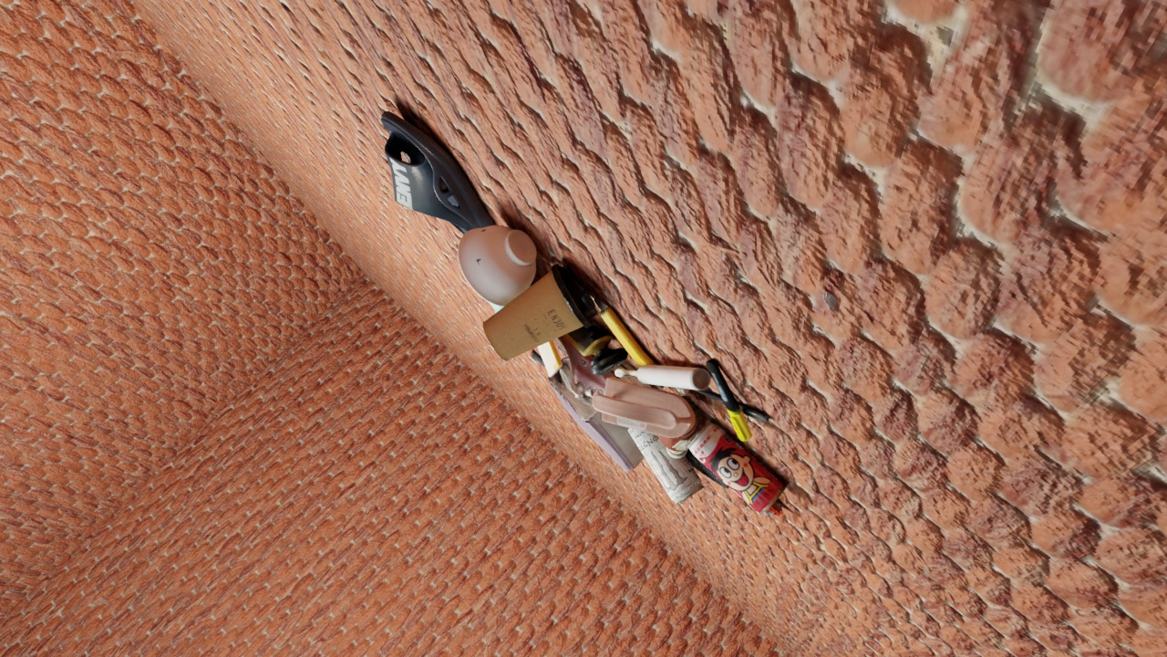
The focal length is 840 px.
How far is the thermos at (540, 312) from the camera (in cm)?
109.2
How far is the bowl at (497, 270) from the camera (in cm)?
111.7
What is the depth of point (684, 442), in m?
1.210
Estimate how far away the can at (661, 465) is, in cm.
136.3
